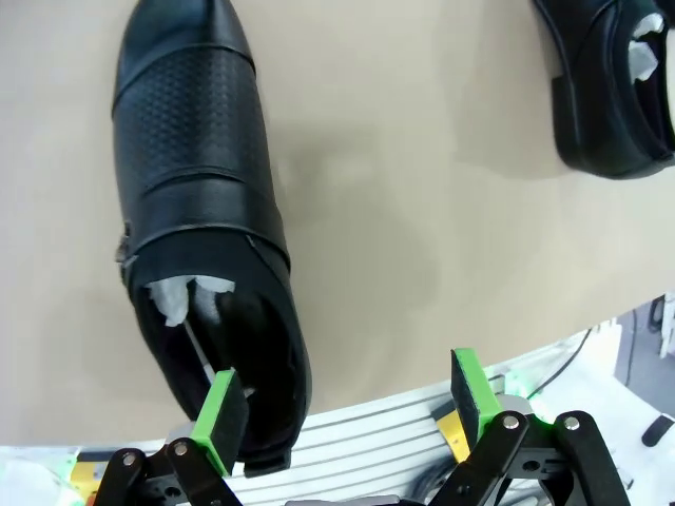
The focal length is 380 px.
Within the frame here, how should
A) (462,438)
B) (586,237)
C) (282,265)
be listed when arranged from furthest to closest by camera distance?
(462,438) → (586,237) → (282,265)

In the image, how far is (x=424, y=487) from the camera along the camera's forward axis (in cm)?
48.0

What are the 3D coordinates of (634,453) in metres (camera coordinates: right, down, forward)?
(0.343, 0.226, 0.307)

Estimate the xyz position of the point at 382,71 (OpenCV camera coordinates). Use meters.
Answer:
(0.027, -0.119, 0.221)

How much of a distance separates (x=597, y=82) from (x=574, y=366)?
42.1cm

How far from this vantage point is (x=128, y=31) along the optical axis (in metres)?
0.161

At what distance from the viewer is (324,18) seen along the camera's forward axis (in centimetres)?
20.6

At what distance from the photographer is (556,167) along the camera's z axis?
10.35 inches

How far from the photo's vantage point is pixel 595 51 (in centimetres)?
18.2

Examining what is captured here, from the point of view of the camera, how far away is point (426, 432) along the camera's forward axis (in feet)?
1.551

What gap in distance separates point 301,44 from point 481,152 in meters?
0.140

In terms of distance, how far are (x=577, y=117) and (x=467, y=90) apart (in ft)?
0.276

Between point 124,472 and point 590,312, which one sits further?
point 590,312

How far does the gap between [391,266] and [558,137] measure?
0.168m

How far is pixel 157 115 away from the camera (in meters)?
0.152

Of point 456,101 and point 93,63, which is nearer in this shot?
point 93,63

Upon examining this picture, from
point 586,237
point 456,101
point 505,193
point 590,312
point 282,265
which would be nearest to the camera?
point 282,265

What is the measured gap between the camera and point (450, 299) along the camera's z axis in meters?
0.270

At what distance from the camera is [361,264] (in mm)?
249

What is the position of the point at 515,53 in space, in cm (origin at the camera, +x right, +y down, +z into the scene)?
(13.0, -15.3, 23.4)

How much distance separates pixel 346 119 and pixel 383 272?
102 millimetres

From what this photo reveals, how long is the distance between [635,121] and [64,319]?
1.305 feet
